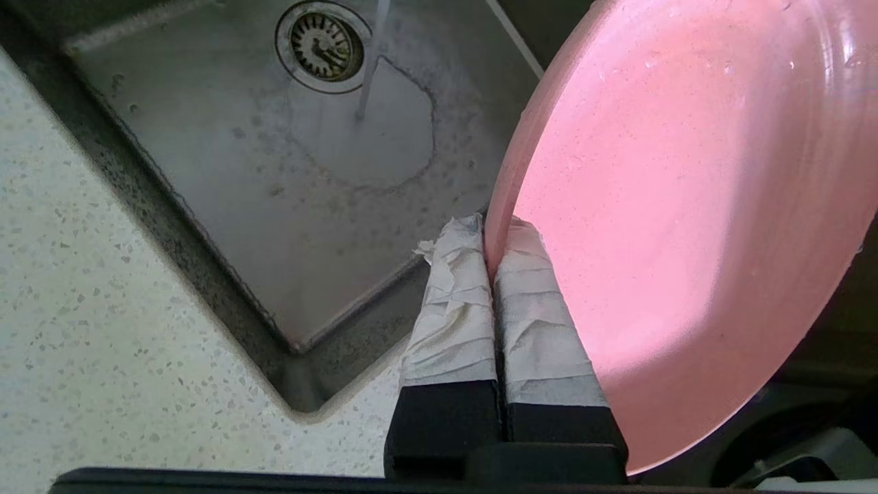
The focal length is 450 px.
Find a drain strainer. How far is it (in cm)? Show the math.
Location: (321, 35)
Opposite edges: (276, 37), (362, 54)
Size in the image = √((362 − 276)² + (54 − 37)²) = 88 px
Physical size ≈ 10.3 cm
Distance = focal length × physical size ÷ size in the image = 450 × 10.3 ÷ 88 = 52.7 cm
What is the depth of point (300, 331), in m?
0.466
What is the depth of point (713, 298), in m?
0.207
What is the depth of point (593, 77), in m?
0.136
